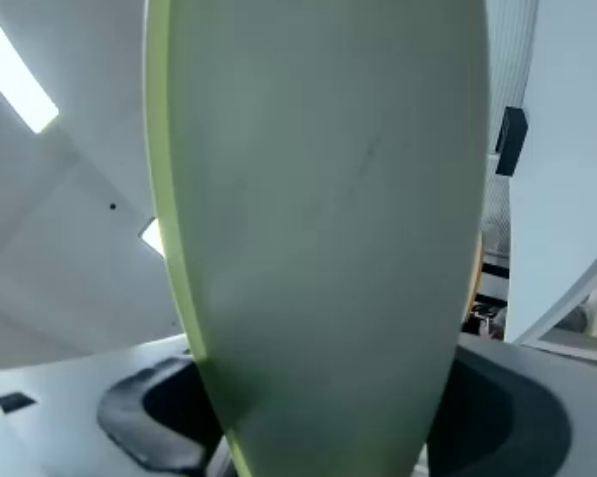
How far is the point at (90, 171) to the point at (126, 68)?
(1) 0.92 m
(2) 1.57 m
(1)
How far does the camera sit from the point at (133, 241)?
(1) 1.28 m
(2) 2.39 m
(2)
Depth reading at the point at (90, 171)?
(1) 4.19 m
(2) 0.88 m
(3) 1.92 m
(3)
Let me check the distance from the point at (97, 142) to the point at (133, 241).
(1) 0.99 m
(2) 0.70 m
(1)
